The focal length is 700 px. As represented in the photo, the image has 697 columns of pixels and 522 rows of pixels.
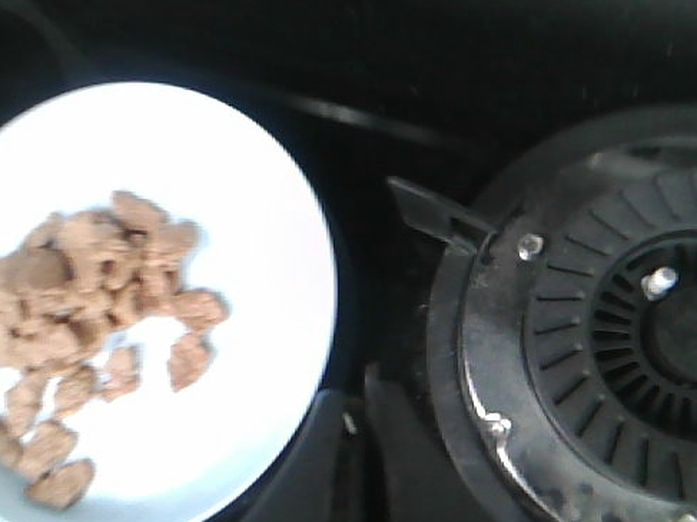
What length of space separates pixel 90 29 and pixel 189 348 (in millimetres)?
165

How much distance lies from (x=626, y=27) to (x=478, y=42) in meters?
0.059

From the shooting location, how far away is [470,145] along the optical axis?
28.6cm

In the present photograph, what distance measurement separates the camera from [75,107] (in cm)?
30.1

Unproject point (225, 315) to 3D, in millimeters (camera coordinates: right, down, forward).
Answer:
(-50, 22, 284)

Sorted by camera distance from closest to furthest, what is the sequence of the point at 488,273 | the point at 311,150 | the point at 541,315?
the point at 541,315 < the point at 488,273 < the point at 311,150

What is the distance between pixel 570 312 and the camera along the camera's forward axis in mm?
237

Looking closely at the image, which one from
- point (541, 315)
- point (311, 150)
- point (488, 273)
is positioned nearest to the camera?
point (541, 315)

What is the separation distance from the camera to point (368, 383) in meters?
0.273

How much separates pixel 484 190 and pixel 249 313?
104mm

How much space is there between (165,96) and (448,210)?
137 mm

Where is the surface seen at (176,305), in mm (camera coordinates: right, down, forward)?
(-70, 18, 287)

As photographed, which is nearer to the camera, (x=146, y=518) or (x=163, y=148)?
(x=146, y=518)

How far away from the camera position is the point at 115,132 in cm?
30.4

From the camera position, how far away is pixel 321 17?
314 mm

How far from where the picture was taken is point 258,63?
31.4 cm

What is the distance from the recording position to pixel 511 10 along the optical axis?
0.985ft

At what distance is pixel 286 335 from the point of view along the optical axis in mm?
275

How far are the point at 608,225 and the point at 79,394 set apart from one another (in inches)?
8.38

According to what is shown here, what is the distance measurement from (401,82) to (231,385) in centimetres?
14.4

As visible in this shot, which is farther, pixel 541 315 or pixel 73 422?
pixel 73 422

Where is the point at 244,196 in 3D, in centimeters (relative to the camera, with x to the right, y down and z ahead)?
(-4.3, -2.7, 29.2)
